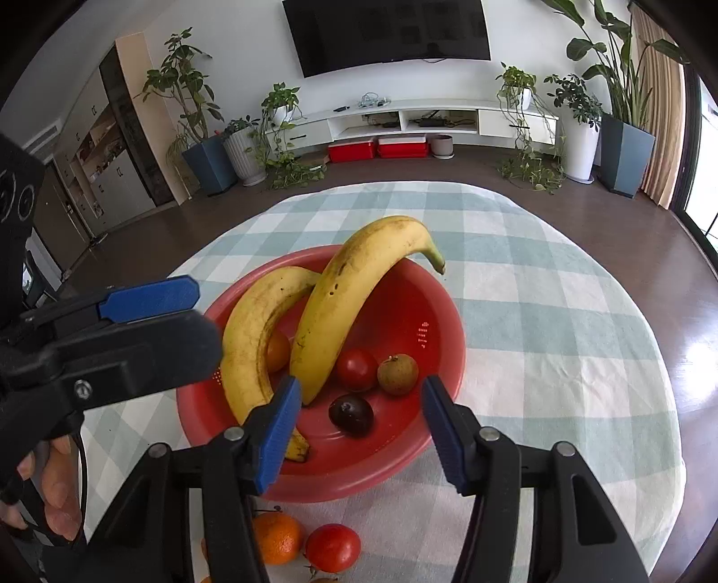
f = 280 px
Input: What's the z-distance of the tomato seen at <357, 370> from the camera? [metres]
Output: approximately 0.176m
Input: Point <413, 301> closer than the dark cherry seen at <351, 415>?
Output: no
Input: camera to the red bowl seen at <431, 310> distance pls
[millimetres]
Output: approximately 168mm
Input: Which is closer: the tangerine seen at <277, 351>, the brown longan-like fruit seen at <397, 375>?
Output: the brown longan-like fruit
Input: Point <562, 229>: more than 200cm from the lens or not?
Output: no
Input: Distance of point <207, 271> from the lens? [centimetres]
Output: approximately 34.7cm
